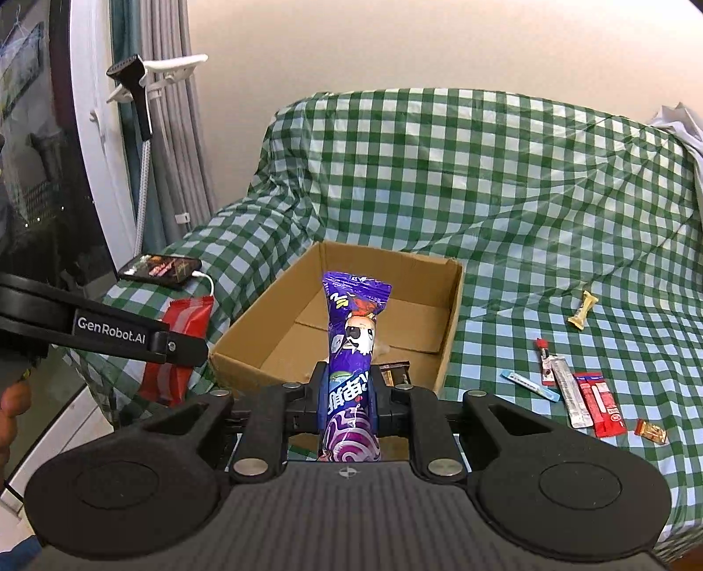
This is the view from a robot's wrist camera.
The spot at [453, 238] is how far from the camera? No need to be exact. Maybe 27 inches.
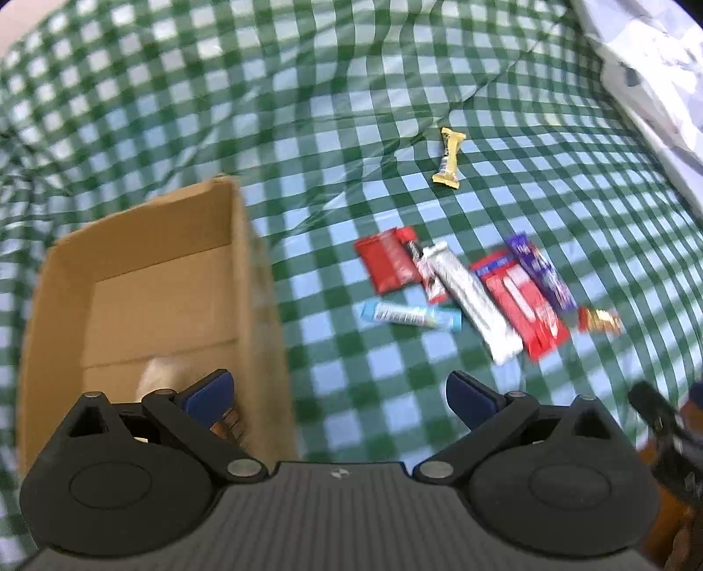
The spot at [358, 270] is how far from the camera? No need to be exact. Maybe 15 inches.
